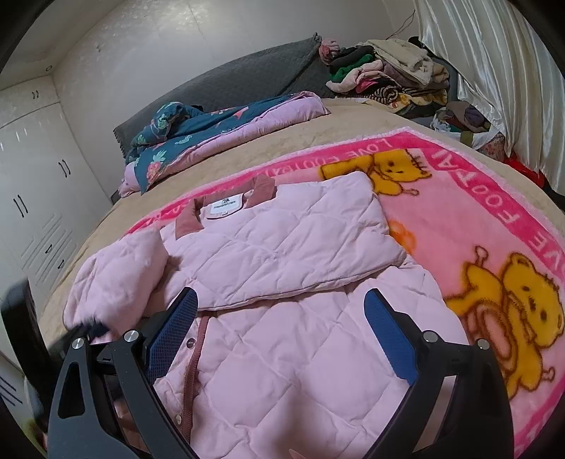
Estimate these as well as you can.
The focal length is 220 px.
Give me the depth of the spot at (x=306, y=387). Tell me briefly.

Maybe 14.6 cm.

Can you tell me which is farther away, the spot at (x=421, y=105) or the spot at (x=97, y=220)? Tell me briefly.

The spot at (x=97, y=220) sits farther back.

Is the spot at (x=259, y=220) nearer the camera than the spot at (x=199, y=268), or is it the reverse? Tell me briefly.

Pretty sure it's the spot at (x=199, y=268).

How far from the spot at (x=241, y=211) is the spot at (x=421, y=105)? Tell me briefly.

They're about 156.3 cm apart.

